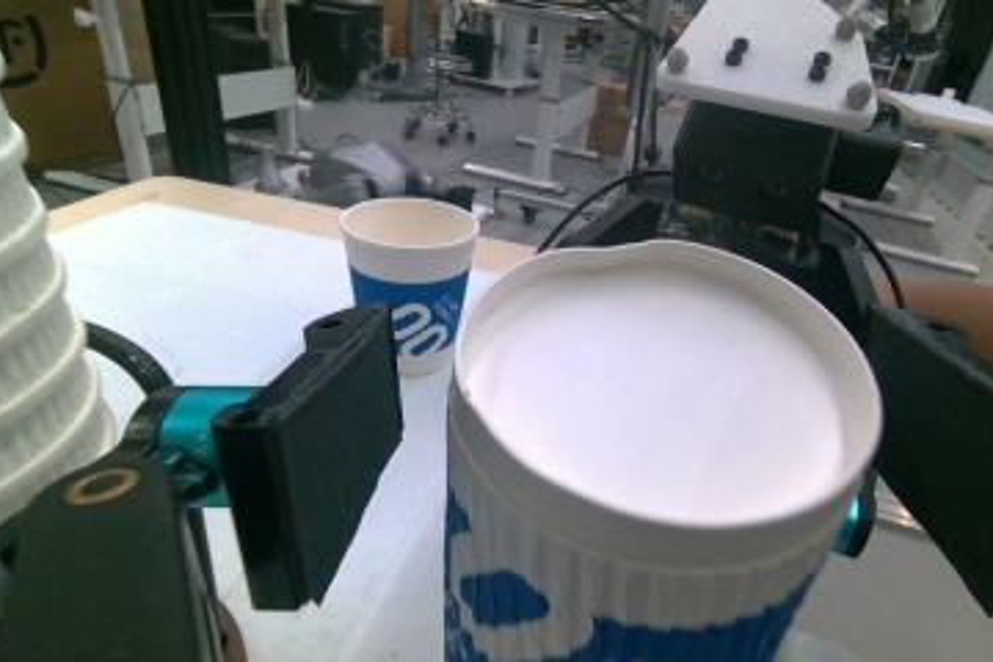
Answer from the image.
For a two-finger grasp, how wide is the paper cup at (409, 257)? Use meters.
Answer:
approximately 0.062 meters
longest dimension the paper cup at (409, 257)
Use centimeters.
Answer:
approximately 11.0 centimeters
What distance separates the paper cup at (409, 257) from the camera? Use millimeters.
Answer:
approximately 324 millimeters
